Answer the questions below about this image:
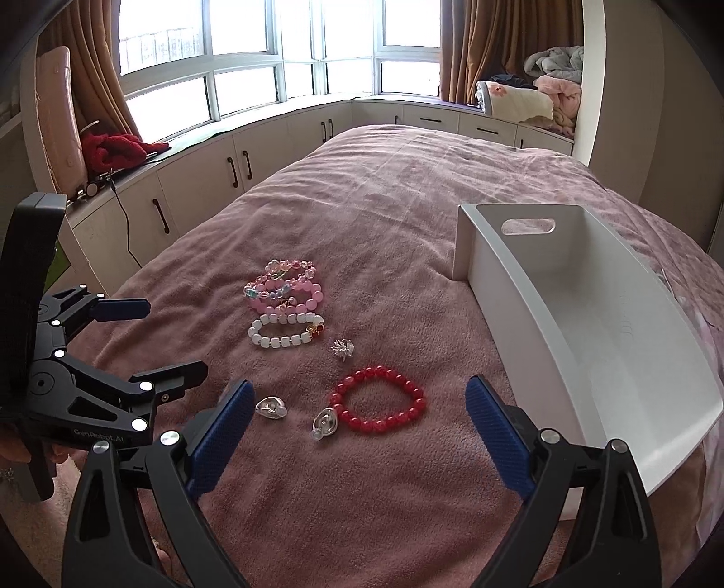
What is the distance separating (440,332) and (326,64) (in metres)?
2.70

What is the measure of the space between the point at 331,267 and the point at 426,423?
0.673ft

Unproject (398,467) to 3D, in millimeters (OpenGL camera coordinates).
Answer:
(27, -122, -175)

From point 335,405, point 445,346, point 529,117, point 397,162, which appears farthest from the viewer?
point 529,117

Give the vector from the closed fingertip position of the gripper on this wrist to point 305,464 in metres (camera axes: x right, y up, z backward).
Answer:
(-0.043, -0.085, -0.050)

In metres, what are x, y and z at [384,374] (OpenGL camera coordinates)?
(0.020, -0.063, -0.232)

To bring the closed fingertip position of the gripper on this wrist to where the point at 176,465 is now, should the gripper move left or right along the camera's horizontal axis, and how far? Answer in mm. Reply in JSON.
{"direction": "left", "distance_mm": 54}

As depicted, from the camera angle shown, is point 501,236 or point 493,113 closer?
point 501,236

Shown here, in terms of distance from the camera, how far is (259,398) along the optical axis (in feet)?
0.71

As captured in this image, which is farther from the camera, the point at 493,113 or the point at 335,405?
the point at 493,113

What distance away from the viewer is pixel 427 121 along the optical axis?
142.7cm

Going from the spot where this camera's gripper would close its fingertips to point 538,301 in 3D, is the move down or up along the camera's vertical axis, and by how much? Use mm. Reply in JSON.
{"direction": "up", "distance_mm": 36}

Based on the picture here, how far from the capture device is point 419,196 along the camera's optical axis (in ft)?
1.44

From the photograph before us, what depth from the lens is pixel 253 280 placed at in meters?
0.32

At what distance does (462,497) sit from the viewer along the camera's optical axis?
15.5 cm

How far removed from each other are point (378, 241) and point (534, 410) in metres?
0.27

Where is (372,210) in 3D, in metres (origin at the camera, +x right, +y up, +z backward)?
(0.016, 0.137, -0.407)

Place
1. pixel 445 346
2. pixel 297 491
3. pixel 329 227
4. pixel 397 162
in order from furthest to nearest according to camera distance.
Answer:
pixel 397 162
pixel 329 227
pixel 445 346
pixel 297 491

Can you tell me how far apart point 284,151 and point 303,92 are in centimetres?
137.3

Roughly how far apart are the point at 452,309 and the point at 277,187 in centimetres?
39.8

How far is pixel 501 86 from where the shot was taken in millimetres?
1083

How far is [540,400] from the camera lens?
154 millimetres

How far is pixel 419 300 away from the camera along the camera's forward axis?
11.26 inches

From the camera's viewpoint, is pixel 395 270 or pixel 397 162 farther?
pixel 397 162

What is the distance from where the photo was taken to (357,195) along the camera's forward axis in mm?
444

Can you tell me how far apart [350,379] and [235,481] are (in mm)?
131

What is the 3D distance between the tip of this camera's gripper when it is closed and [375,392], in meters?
0.10
